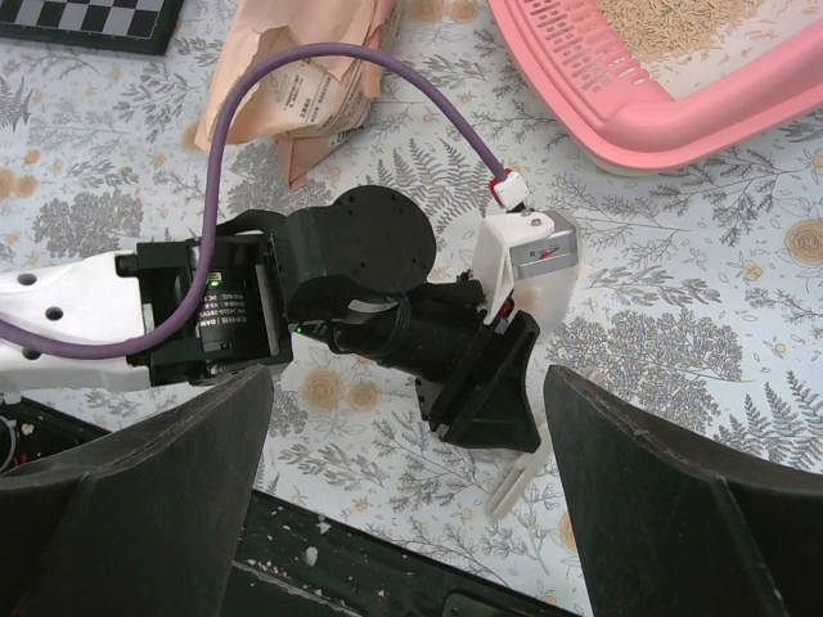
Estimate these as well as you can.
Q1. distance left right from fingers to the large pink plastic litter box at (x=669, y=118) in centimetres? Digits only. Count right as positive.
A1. +18.2

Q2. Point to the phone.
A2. can't see any phone

